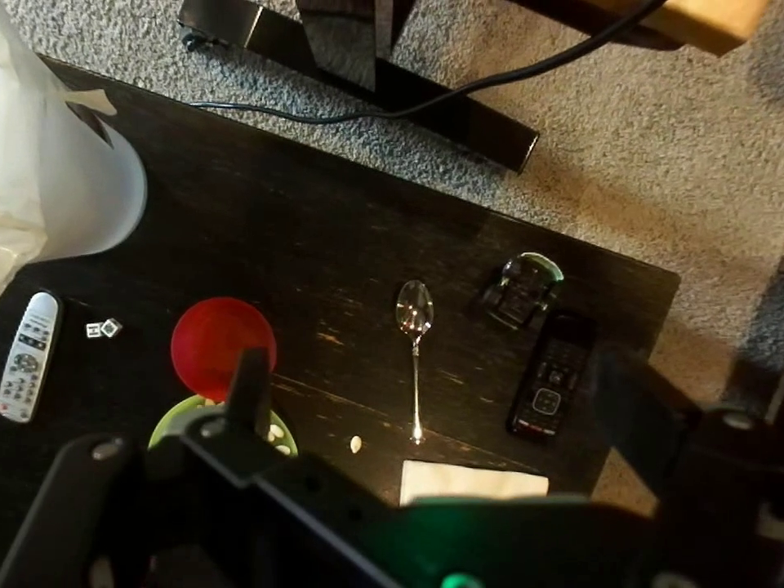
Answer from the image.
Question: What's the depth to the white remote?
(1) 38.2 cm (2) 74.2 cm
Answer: 2

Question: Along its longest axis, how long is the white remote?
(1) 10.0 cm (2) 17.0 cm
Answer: 2

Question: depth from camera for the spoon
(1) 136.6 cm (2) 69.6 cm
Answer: 2

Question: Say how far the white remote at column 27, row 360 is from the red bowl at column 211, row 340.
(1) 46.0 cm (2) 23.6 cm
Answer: 2

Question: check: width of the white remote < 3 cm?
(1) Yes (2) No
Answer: 2

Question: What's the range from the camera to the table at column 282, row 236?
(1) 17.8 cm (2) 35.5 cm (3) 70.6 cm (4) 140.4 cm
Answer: 3

